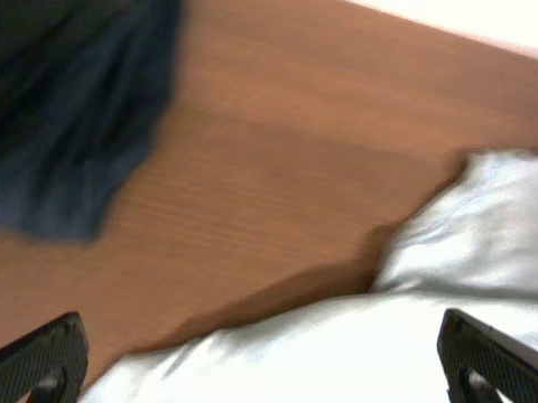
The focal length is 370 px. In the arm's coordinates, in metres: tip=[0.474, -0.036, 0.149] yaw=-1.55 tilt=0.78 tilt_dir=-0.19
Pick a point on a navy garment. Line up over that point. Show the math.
Navy garment: at (26, 150)
Spot straight below the gripper: (213, 321)
Error right in the picture ≈ -0.116 m
Error up in the picture ≈ 0.093 m
Picture right, in the arm's axes = (cos(yaw), sin(yaw)) = (cos(-1.55), sin(-1.55)) = (0.021, -1.000)
Picture up, in the arm's axes = (-sin(yaw), cos(yaw)) = (1.000, 0.021)
Move = error right × picture right + error up × picture up = -0.116 × (0.021, -1.000) + 0.093 × (1.000, 0.021) = (0.091, 0.118) m
Goal = tip + move = (0.474, -0.036) + (0.091, 0.118) = (0.565, 0.082) m
Length of the move = √(0.091² + 0.118²) = 0.149 m
Already lined up (within 0.02 m)? 0.149 ≥ 0.02, so no
